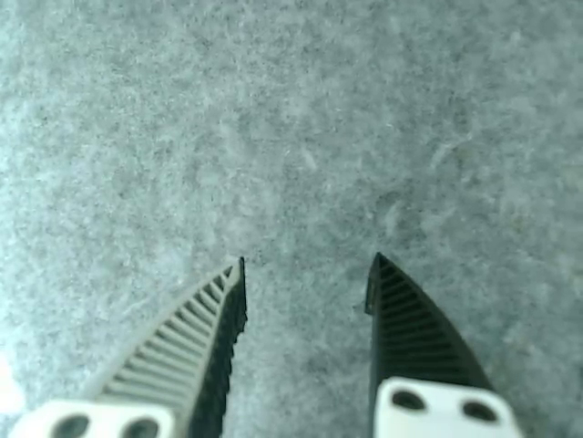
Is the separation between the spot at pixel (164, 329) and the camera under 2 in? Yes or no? No.
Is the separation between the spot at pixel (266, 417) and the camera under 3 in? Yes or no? No.
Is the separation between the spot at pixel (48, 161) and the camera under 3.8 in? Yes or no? No.
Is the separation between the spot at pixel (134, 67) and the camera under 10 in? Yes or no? Yes.
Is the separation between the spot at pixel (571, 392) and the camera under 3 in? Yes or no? No.
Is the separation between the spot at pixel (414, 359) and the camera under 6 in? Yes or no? Yes.
